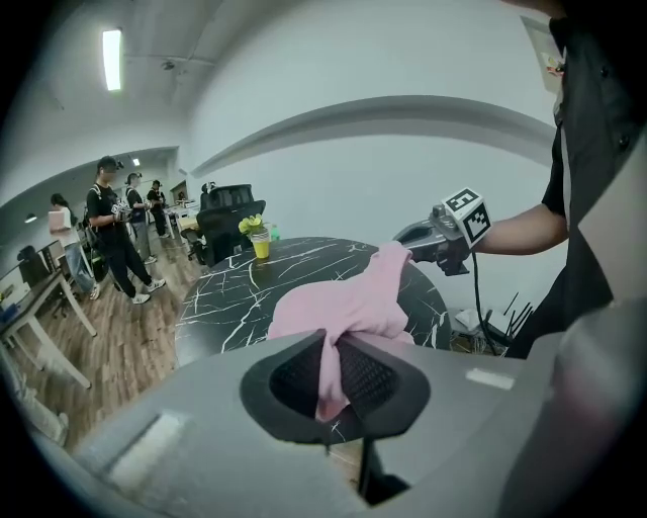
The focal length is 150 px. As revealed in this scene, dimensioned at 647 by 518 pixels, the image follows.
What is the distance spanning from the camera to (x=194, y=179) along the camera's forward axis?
265.7 cm

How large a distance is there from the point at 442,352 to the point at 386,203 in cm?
95.5

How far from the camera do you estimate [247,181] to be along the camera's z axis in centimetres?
157.8

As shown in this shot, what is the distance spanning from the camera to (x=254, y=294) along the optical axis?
400 millimetres

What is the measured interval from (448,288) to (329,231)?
0.944 meters

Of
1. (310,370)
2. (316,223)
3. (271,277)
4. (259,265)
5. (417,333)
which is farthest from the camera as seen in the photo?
(316,223)

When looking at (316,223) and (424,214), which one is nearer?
(424,214)

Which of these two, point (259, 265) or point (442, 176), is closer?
point (259, 265)

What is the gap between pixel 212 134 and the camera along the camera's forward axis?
146.2 centimetres

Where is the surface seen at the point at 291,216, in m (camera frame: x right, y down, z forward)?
(-0.318, -0.357, 1.366)

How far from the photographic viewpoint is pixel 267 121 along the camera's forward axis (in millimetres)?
952

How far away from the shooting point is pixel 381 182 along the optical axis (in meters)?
0.853

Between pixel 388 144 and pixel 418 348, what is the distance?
3.354 feet

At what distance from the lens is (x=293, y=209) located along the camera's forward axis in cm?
132.6

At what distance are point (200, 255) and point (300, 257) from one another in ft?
3.878

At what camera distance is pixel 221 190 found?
83.2cm

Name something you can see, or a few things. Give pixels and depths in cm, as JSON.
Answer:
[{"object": "black chair", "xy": [228, 210], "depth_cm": 90.1}]

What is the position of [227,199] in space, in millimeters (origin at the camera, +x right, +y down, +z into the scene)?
(-651, -364, 880)
